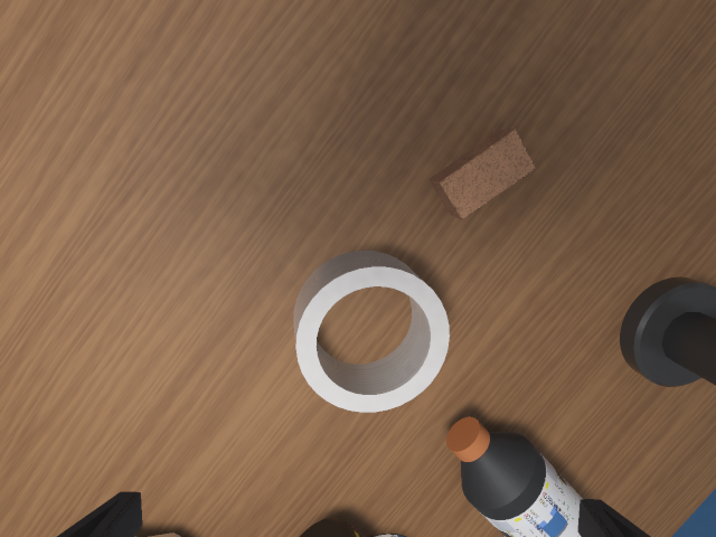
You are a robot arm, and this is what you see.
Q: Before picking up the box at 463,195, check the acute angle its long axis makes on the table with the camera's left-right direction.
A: About 34°
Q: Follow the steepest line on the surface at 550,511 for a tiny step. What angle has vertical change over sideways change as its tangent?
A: About 19°
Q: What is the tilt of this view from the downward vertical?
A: About 17°
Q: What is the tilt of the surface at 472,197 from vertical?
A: About 90°
